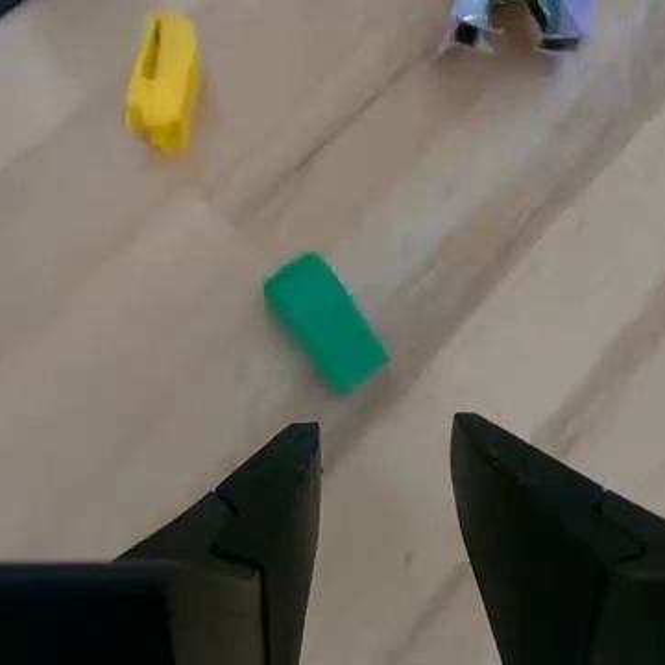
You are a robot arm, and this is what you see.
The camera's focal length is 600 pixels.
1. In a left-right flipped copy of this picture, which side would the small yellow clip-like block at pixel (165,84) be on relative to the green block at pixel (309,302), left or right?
right
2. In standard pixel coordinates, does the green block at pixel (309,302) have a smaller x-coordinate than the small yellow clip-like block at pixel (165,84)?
no
